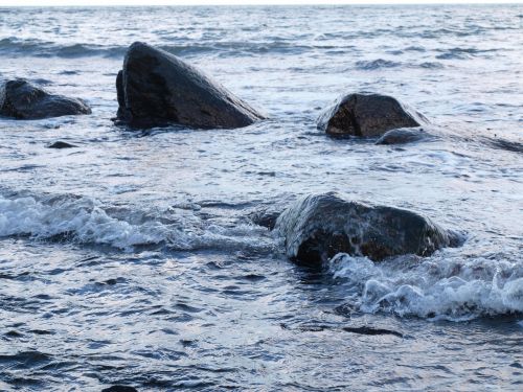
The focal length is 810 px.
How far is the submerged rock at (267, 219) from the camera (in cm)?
610.2
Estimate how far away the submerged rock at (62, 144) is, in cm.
929.7
